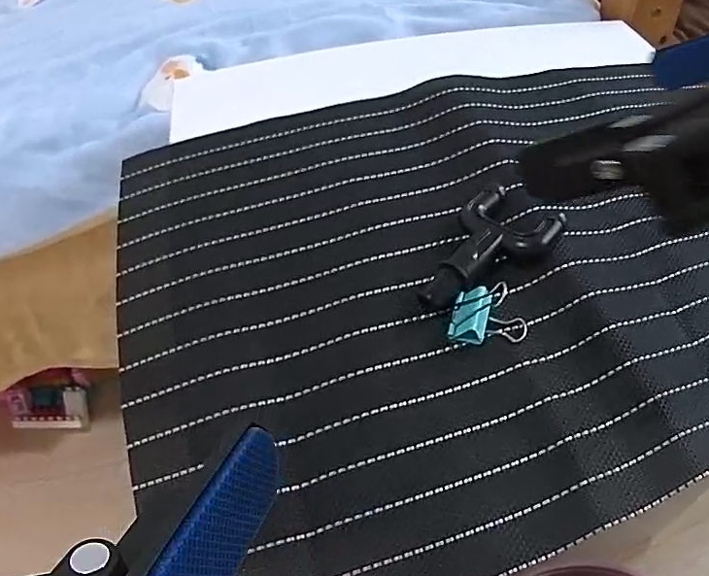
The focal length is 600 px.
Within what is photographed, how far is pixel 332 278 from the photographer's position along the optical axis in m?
0.293

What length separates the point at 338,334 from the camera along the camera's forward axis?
272mm

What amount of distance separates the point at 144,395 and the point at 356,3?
1.564 ft

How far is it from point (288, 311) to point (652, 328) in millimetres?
173

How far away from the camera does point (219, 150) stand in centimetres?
36.7

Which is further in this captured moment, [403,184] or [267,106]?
[267,106]

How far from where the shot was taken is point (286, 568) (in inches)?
8.17

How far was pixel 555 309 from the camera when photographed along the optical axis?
0.882ft

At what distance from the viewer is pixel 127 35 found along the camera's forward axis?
0.632 metres

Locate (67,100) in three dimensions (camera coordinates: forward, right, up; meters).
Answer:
(0.535, -0.300, 0.178)

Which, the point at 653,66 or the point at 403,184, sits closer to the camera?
the point at 653,66

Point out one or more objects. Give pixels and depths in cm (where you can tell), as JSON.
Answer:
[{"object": "blue-covered bed", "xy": [26, 17]}, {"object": "teal binder clip", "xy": [480, 316], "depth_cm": 26.3}, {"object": "black striped mat", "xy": [318, 289], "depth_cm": 28.9}]

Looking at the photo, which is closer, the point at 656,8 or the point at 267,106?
the point at 267,106

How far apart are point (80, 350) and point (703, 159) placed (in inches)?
25.82

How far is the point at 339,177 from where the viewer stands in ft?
1.116

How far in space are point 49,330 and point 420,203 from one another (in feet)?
1.534

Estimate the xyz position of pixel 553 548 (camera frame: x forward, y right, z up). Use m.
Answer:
(0.201, 0.069, -0.099)

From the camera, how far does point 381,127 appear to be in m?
0.369
